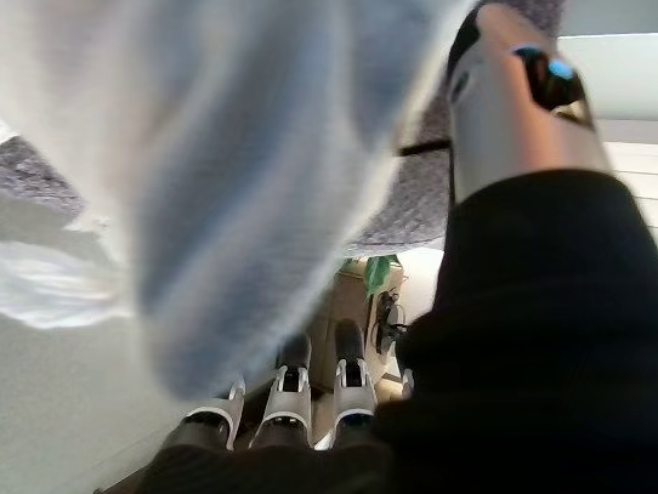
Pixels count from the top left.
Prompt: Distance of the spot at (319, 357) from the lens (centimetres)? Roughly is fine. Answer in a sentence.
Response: Along the camera's viewing axis, the spot at (319, 357) is 154 centimetres out.

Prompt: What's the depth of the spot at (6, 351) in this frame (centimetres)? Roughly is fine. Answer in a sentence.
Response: Along the camera's viewing axis, the spot at (6, 351) is 70 centimetres out.

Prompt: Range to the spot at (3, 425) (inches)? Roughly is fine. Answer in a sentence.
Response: Relative to the camera, the spot at (3, 425) sits at a depth of 28 inches.

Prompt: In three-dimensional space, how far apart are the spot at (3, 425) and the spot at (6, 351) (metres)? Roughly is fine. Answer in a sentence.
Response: The vector from the spot at (3, 425) to the spot at (6, 351) has a length of 0.15 metres.

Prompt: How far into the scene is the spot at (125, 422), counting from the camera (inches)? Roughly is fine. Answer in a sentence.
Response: The spot at (125, 422) is at a depth of 39 inches.

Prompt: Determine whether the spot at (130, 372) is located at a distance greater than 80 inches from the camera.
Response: no

